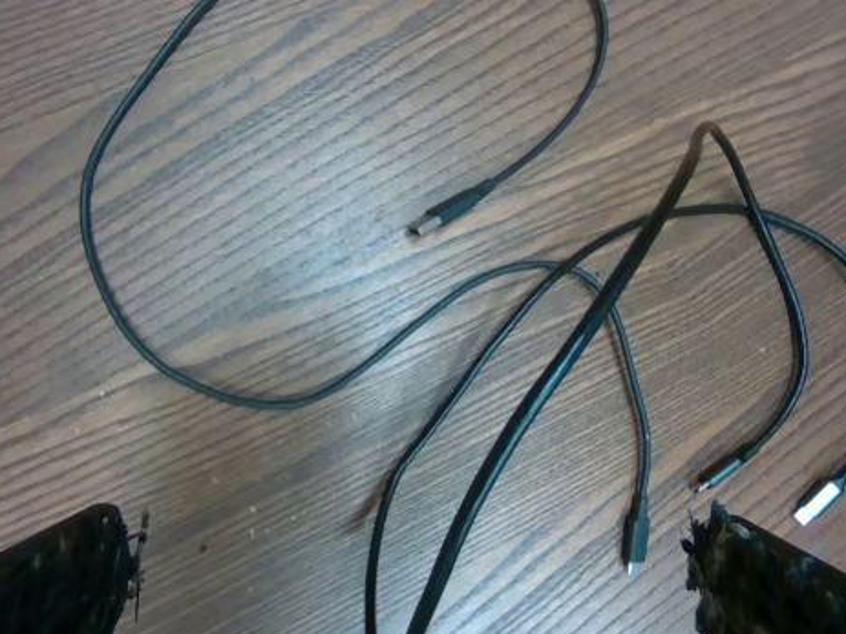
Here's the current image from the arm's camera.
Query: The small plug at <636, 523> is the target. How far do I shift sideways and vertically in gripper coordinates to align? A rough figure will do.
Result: right by 4 inches, down by 6 inches
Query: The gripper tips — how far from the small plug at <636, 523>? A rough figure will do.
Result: 10 inches
